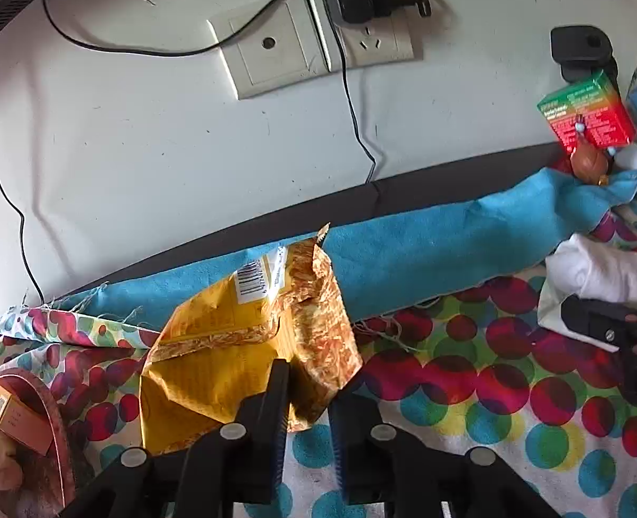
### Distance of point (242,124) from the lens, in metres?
0.275 m

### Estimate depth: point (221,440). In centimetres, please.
6.6 cm

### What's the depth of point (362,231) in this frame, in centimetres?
24.8 cm

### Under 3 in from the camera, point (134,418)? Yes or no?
No

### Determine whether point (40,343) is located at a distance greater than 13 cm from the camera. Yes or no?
Yes

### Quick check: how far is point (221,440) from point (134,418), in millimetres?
154 mm

